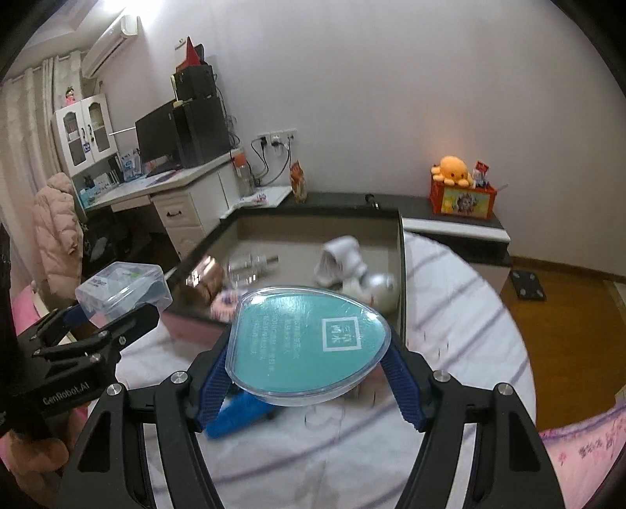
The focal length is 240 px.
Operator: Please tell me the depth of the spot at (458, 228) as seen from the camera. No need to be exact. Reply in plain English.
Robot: It's 37 inches away.
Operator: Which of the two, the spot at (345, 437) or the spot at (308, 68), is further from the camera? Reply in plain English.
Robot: The spot at (308, 68) is the farther one.
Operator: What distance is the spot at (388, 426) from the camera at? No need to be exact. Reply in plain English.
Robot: 6 inches, roughly.
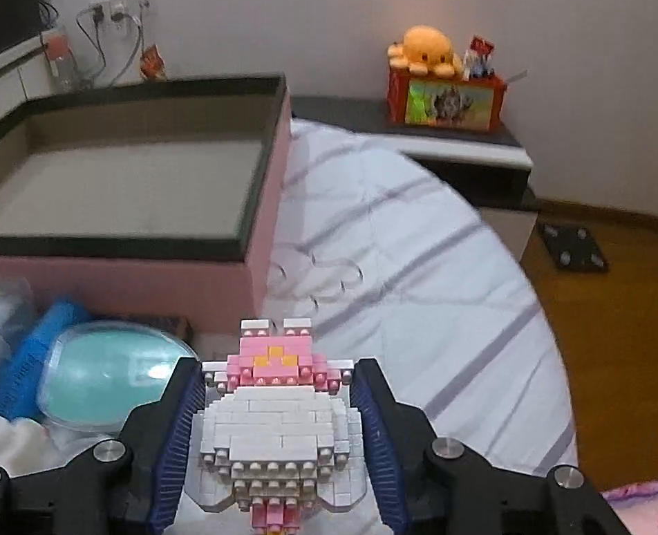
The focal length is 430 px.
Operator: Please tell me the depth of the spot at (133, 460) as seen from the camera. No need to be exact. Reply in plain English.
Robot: It's 3 inches away.
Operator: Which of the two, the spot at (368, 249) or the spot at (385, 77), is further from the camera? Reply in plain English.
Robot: The spot at (385, 77) is the farther one.
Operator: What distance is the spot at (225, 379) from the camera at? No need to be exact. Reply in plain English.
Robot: 4 inches, roughly.
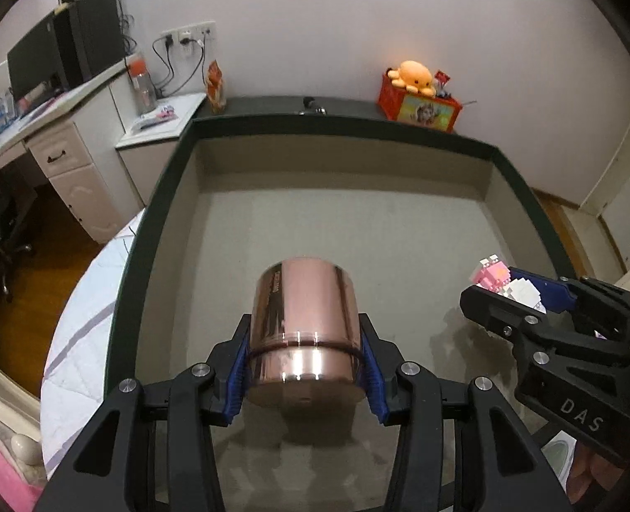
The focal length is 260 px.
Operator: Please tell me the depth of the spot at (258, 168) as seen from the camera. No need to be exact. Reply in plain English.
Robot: It's 8 inches away.
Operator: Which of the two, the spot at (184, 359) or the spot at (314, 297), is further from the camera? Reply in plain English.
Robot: The spot at (184, 359) is the farther one.
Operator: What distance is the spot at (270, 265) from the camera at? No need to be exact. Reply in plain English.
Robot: 6 inches, roughly.
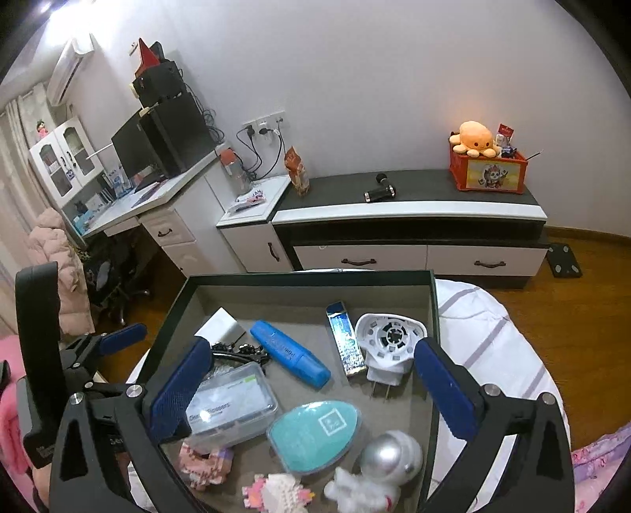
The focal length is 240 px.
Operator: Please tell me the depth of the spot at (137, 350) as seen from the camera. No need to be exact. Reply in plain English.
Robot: It's 51 inches away.
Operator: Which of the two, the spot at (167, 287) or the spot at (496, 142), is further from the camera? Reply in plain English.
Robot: The spot at (167, 287) is the farther one.
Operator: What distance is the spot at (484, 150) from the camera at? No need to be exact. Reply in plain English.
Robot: 26 inches, roughly.
